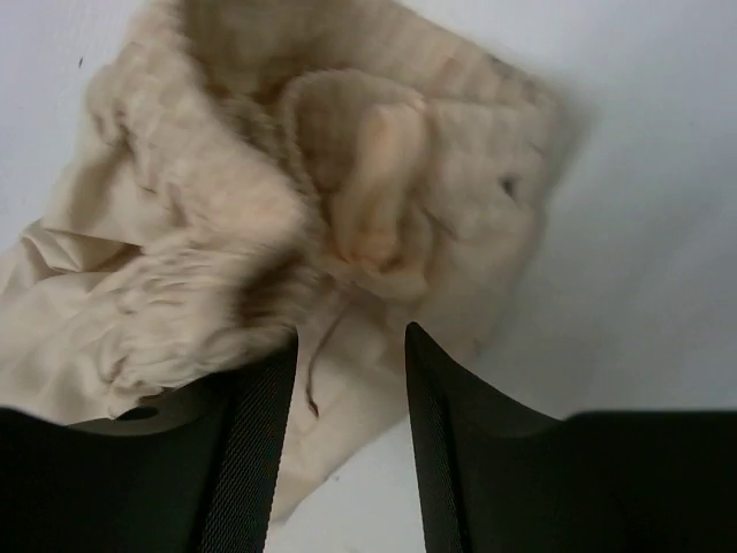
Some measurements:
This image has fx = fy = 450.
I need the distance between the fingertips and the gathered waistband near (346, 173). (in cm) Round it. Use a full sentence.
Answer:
The gap between the jaw tips and the gathered waistband near (346, 173) is about 5 cm.
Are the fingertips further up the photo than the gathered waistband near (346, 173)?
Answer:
No.
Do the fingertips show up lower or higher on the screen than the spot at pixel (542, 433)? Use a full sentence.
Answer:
The fingertips are higher in the picture.
